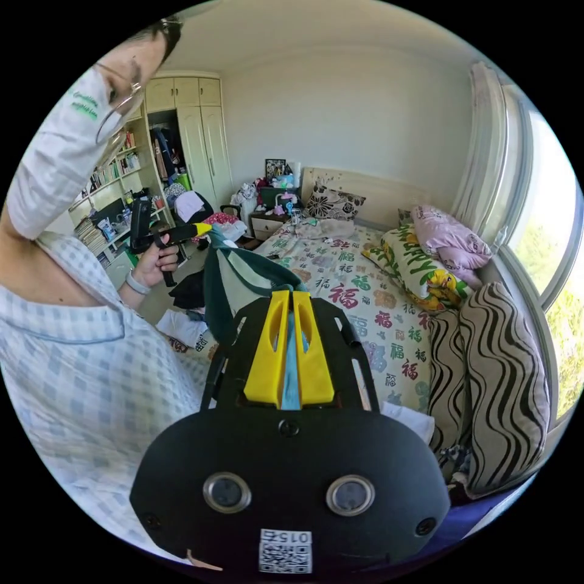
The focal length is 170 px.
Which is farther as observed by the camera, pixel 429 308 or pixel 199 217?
pixel 199 217

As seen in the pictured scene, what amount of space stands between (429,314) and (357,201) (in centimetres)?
148.6

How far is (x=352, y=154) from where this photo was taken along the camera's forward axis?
1617mm

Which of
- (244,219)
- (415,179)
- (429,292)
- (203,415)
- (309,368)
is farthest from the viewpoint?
(244,219)

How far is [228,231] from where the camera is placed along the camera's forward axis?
1750 mm

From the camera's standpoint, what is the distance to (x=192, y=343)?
0.881 m

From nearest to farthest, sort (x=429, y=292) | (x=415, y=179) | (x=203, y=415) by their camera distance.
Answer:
(x=203, y=415)
(x=429, y=292)
(x=415, y=179)

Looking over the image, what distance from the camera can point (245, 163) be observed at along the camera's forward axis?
7.378 feet

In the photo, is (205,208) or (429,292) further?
(205,208)

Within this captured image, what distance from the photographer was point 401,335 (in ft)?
3.028

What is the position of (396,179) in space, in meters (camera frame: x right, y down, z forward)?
(1.220, -1.397, 1.536)

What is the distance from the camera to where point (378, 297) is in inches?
45.22

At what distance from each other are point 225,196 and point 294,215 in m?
1.489

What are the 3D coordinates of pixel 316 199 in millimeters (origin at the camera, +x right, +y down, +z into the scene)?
(274, -1191, 1886)

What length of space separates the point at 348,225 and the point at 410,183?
3.163 feet

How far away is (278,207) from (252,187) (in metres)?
0.521

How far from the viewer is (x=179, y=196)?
1521 millimetres

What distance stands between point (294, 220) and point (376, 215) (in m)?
1.021

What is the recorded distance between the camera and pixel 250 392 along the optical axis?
0.061 meters

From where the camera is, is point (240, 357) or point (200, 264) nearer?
point (240, 357)

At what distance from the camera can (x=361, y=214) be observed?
1.917 meters

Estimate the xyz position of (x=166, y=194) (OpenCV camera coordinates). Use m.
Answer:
(-1.726, -1.392, 1.718)

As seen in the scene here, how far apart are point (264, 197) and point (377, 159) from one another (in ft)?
5.086
